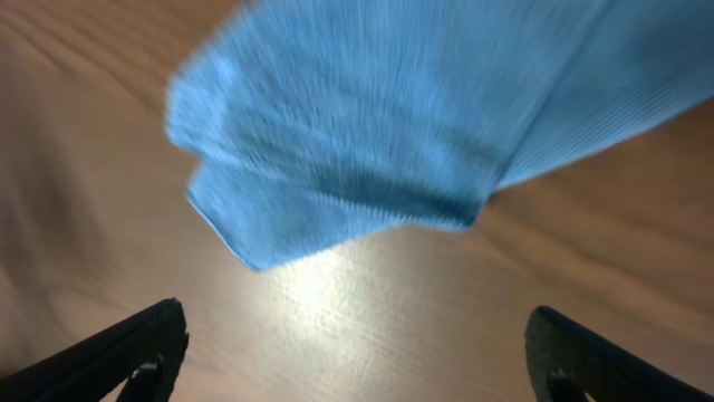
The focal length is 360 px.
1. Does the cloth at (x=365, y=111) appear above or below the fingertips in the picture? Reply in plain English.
The cloth at (x=365, y=111) appears above the fingertips in the picture.
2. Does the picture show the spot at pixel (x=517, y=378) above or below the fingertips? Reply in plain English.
The spot at pixel (x=517, y=378) appears below the fingertips in the picture.
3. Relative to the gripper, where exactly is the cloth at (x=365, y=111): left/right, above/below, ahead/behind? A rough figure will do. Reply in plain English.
Seen from the gripper's frame, the fingertips reach the cloth by moving 0 inches right, 1 inch up and 5 inches forward.
